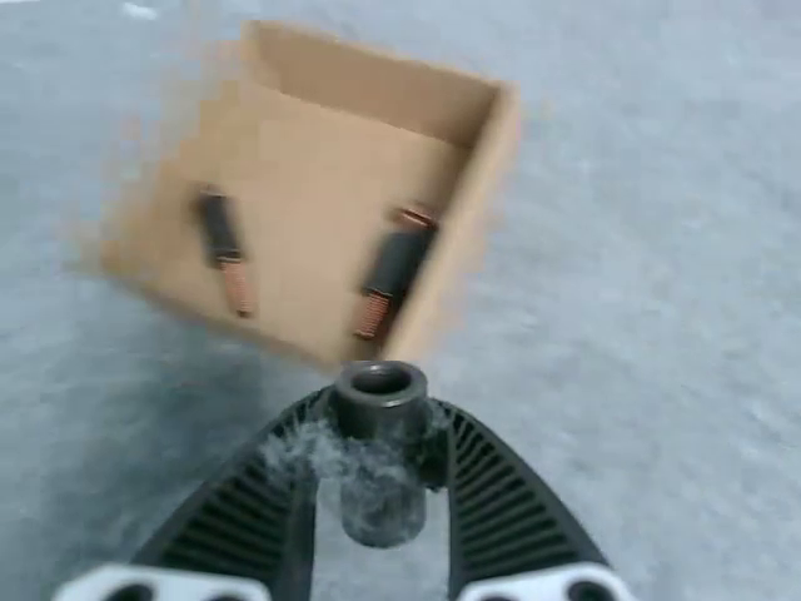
- width across the cardboard box (mm): 154
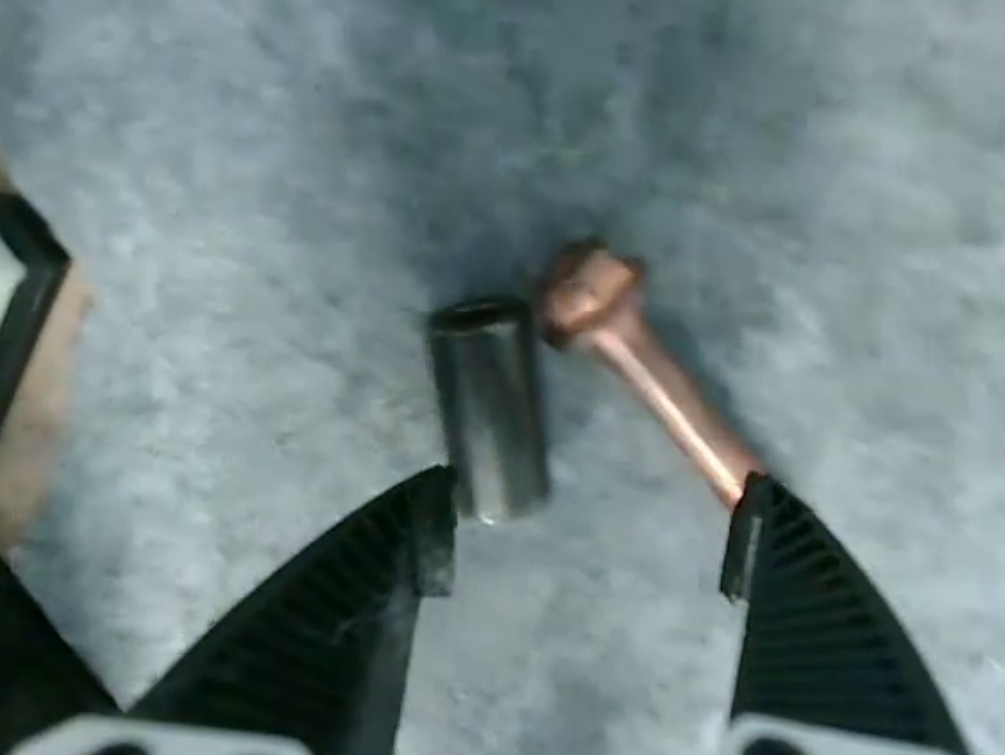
- width across the dark metal sleeve (mm): 16
